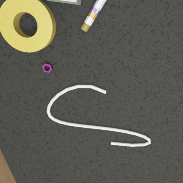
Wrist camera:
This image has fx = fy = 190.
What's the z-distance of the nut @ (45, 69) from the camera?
Around 0.283 m.
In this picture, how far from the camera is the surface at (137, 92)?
About 0.293 m from the camera.
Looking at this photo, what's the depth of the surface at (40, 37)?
The depth is 0.253 m.
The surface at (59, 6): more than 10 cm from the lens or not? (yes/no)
Yes.
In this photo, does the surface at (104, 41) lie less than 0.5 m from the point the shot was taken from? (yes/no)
Yes.
